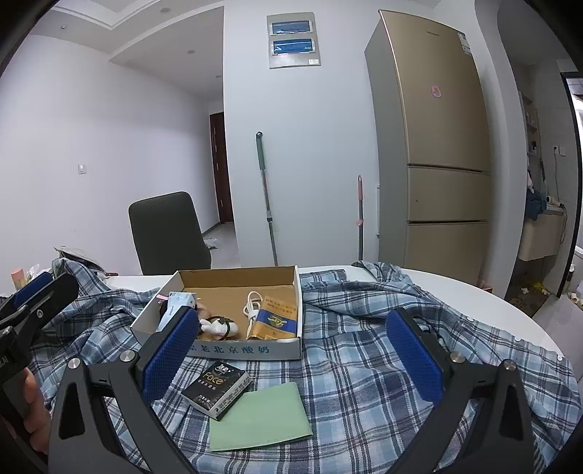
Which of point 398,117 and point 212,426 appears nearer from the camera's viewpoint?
point 212,426

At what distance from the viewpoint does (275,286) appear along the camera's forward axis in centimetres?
41.4

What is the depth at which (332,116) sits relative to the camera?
1203 millimetres

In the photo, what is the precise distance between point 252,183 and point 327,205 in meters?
0.496

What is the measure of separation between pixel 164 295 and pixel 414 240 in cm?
97.7

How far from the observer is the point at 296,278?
1.214ft

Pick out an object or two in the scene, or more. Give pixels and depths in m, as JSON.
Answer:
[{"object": "white table", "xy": [474, 292], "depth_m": 0.321}]

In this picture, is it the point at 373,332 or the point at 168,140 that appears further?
the point at 168,140

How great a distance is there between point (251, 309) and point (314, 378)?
145mm

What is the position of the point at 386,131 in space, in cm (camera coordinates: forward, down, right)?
(100.7, -59.9, 51.2)

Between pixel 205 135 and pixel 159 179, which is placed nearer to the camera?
pixel 159 179

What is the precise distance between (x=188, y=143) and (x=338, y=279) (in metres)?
3.486

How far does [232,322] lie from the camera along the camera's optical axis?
29.2 centimetres

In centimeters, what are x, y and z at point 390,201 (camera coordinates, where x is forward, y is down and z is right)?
(111.6, -23.0, 54.5)

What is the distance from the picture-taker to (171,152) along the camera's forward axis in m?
2.581

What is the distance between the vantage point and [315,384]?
0.210 metres

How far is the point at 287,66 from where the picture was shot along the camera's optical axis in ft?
3.623

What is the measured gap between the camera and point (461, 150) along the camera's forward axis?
0.734 meters
